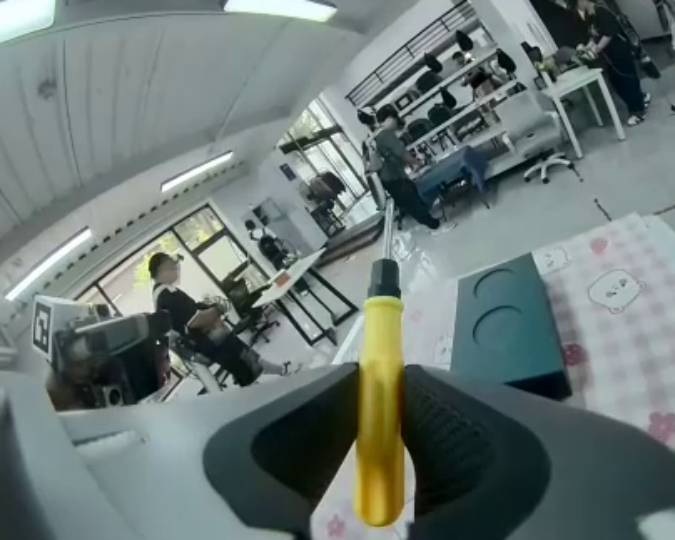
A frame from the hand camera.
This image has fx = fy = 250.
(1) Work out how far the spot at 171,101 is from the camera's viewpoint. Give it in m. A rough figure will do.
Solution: 2.04 meters
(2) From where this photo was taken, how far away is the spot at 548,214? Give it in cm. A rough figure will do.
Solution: 155 centimeters
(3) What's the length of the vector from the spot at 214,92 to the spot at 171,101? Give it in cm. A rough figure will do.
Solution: 55 centimeters
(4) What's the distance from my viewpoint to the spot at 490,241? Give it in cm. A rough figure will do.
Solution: 191 centimeters
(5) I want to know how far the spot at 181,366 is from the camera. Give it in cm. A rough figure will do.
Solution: 450 centimeters
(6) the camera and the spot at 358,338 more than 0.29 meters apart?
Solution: yep
